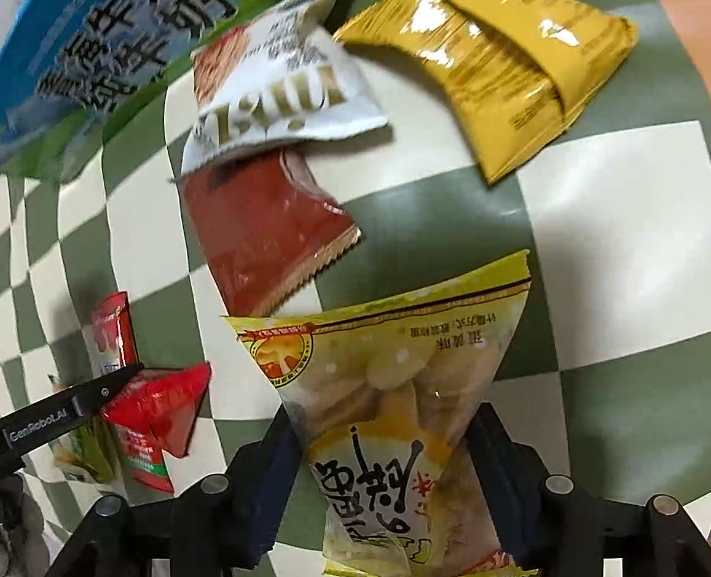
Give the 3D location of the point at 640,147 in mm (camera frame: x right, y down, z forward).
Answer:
(92, -49, 92)

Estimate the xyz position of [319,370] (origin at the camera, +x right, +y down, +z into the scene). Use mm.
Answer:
(-9, 21, 96)

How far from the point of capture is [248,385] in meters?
0.17

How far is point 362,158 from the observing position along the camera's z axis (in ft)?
0.44

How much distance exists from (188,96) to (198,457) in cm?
19.9

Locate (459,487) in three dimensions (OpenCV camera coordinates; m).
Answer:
(0.033, 0.064, 0.107)

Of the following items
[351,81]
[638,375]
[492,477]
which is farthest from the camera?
[351,81]

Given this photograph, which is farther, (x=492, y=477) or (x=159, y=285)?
(x=159, y=285)

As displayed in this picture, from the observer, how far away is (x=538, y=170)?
0.355ft

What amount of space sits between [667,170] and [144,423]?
0.825 ft

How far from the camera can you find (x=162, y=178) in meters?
0.18

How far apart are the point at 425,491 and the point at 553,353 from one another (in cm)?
6.0

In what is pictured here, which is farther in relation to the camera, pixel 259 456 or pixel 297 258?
pixel 297 258

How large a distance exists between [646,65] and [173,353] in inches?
9.93

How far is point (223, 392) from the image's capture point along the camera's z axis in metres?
0.17

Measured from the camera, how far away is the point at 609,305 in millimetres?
101

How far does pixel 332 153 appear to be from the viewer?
14.0 centimetres

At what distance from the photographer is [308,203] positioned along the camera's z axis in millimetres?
137

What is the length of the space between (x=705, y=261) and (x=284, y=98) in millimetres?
159

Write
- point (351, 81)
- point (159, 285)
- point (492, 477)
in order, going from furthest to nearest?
1. point (159, 285)
2. point (351, 81)
3. point (492, 477)

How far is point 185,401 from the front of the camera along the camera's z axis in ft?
0.57

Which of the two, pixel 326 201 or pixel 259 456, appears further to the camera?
pixel 326 201

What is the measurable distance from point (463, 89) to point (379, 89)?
37 millimetres
